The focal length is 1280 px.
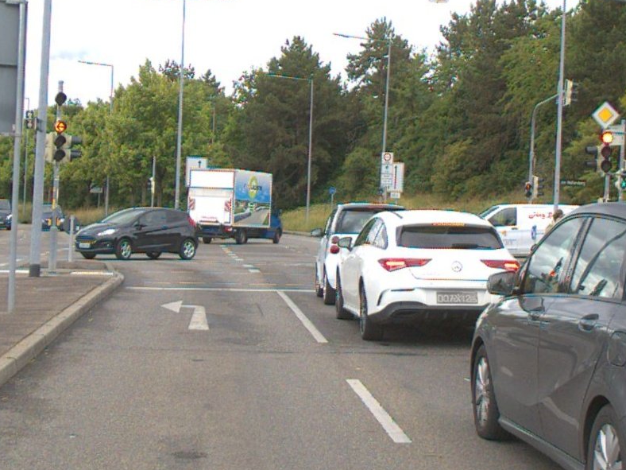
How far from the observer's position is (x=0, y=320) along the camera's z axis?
47.5ft

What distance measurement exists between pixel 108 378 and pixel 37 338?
2.04m

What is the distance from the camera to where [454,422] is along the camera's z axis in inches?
366

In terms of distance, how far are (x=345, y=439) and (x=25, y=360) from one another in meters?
3.93

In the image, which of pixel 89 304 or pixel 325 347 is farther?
pixel 89 304

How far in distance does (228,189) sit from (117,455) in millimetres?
50869

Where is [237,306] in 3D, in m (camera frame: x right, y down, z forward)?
(-1.12, 1.00, 18.92)

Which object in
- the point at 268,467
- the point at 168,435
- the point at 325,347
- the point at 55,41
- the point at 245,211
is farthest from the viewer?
the point at 245,211

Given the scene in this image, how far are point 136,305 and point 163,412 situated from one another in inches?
388

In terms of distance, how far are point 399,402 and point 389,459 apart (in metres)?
2.30

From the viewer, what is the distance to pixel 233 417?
9.19 metres

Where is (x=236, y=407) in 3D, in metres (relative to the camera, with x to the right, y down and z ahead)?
(-0.57, 1.22, 9.54)

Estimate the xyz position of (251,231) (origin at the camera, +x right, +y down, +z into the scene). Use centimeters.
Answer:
(-302, -15, 6237)

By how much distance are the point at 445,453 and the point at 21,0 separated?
9.55m

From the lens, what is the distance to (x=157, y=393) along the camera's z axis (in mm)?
10263

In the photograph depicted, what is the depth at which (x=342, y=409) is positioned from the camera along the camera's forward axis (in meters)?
9.69

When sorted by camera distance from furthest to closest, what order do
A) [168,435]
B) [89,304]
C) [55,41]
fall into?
1. [55,41]
2. [89,304]
3. [168,435]

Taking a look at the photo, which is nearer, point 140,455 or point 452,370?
point 140,455

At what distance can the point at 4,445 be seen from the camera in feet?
25.9

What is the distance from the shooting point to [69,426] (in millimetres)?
8812

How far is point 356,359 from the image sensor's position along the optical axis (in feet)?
41.7

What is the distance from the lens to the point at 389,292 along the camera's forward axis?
1404 centimetres

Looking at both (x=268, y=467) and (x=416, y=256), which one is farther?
(x=416, y=256)
